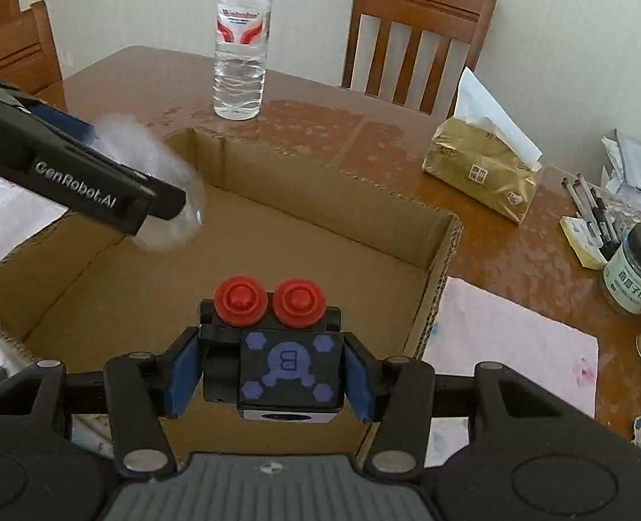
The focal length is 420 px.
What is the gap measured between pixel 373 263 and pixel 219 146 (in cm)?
16.7

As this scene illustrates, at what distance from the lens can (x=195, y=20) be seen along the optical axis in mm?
1231

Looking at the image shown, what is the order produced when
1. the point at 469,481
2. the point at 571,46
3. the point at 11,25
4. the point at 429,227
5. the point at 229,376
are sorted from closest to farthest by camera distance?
the point at 469,481
the point at 229,376
the point at 429,227
the point at 11,25
the point at 571,46

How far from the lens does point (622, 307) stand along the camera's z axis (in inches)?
14.18

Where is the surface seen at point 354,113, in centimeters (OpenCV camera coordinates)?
(5.0, -20.0, 55.2)

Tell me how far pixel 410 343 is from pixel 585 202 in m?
0.383

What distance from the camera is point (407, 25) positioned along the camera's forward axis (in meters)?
0.997

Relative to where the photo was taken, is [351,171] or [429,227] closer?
[429,227]

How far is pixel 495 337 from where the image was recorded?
0.328 meters

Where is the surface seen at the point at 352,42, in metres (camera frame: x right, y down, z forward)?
(0.103, -0.602, 1.054)

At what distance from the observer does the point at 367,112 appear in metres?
0.559

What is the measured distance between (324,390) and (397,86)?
3.802ft

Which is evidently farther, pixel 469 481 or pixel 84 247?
pixel 84 247

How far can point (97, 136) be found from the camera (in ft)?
0.677

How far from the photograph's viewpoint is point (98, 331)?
0.266 m

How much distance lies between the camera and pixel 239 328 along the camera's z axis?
5.01 inches

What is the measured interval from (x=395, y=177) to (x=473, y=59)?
76.3 centimetres

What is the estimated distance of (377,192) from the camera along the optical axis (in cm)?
32.6

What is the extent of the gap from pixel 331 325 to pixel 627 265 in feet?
1.228

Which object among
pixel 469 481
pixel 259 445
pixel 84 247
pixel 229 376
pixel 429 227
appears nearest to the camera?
pixel 469 481

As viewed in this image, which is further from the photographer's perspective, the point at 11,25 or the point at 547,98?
the point at 547,98

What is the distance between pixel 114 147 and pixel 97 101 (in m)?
0.400

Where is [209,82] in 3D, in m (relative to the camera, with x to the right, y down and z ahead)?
(-0.160, -0.265, 0.568)
